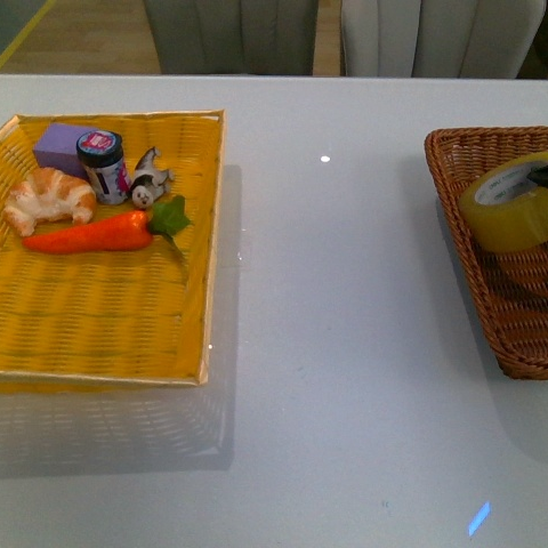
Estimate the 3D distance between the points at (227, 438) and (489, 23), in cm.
116.3
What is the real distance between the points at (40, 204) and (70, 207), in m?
0.034
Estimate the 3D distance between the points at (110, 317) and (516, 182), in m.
0.467
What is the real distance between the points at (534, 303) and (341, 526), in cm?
29.7
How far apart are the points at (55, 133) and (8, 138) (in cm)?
7.1
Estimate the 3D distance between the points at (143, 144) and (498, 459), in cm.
56.5
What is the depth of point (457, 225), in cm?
47.1
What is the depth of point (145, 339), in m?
0.457
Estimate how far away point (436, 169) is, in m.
0.532
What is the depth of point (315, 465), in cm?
38.6
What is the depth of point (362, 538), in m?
0.363
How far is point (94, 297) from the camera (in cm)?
50.6
